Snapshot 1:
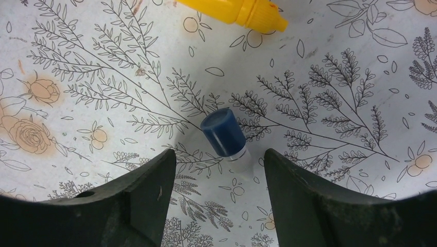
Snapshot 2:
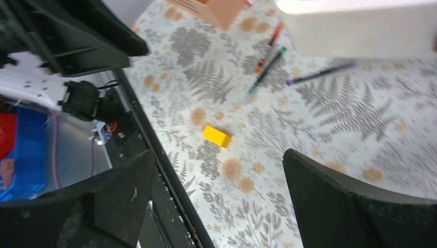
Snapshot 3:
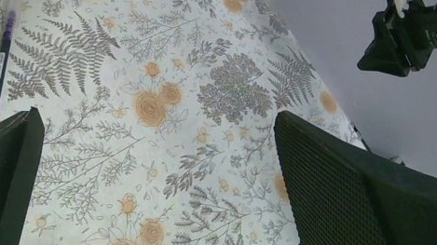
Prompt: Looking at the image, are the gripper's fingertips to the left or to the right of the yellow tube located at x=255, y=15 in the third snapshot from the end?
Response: Left.

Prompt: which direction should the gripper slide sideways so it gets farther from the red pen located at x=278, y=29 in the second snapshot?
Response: Left.

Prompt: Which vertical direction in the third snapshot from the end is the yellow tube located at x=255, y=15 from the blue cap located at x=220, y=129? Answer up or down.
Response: Up.

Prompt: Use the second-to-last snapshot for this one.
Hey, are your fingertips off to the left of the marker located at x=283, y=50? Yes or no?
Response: Yes.

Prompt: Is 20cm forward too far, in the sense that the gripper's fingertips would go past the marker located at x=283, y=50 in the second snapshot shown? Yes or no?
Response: No.

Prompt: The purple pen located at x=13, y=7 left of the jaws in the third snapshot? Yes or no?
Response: Yes.

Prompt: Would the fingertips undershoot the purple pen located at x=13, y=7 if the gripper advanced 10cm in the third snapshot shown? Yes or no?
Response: Yes.

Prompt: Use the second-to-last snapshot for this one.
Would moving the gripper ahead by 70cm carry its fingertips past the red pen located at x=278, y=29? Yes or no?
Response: Yes.

